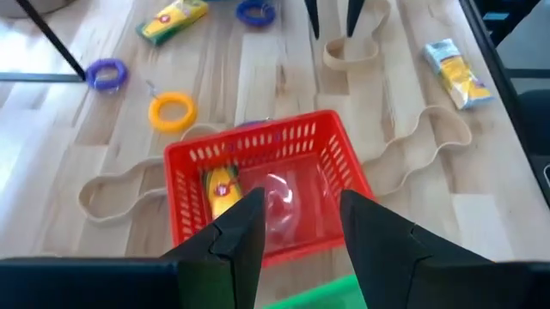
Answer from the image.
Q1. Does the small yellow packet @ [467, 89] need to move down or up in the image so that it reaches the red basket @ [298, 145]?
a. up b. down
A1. b

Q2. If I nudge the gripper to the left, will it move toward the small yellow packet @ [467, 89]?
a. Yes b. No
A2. b

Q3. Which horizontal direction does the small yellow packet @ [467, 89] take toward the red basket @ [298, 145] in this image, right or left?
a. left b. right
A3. a

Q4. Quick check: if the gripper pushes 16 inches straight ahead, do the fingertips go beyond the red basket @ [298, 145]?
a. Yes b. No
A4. a

